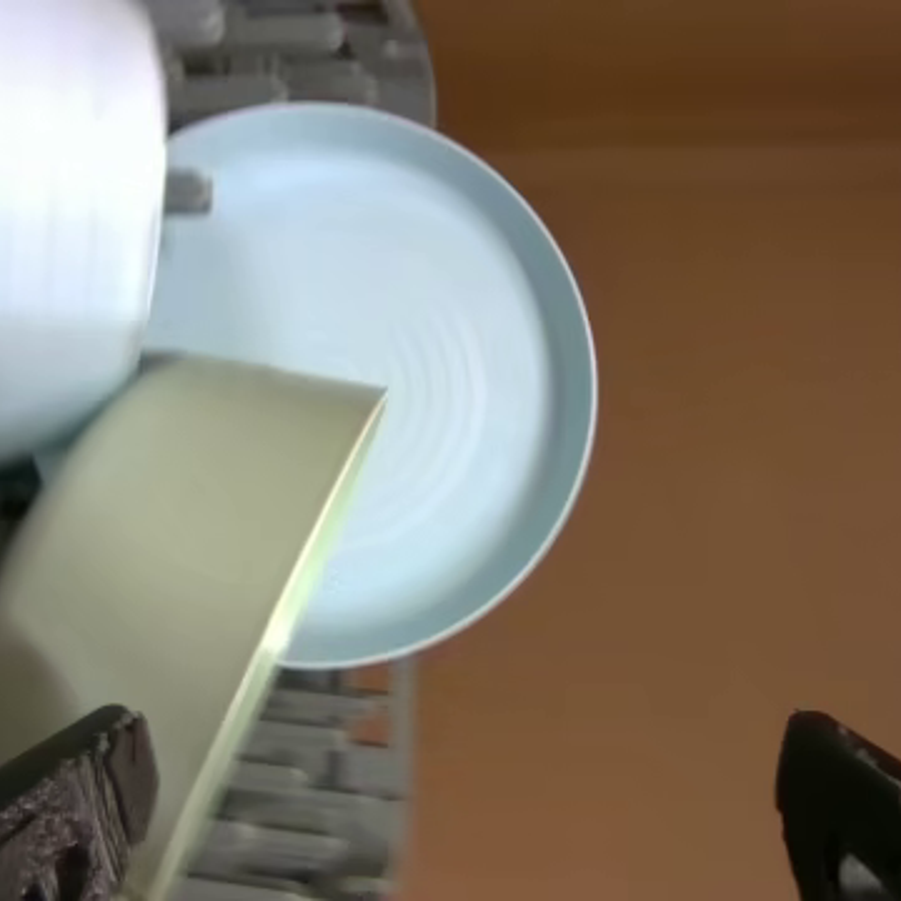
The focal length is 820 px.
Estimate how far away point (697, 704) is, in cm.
56.6
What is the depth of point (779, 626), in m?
0.562
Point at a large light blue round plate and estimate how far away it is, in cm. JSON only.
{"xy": [364, 271], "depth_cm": 29.5}
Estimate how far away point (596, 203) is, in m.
0.594
